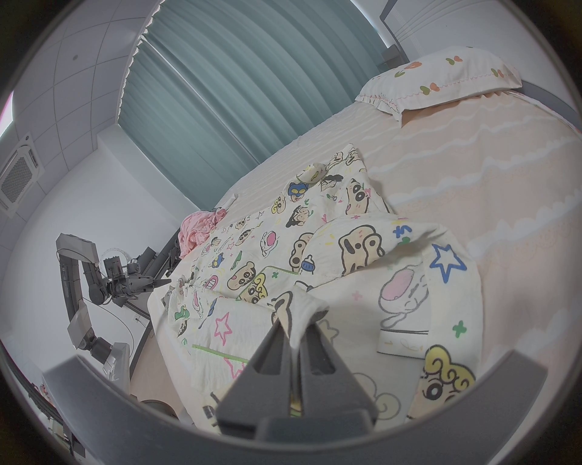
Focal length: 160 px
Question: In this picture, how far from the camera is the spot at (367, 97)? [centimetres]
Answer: 54.0 centimetres

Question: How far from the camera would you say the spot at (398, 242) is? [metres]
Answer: 0.089 metres

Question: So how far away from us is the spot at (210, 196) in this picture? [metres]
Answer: 2.250 metres

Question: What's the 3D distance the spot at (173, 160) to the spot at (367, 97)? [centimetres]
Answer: 251.9 centimetres

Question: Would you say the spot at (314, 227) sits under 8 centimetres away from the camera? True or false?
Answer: false

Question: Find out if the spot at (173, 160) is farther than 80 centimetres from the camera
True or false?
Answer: true

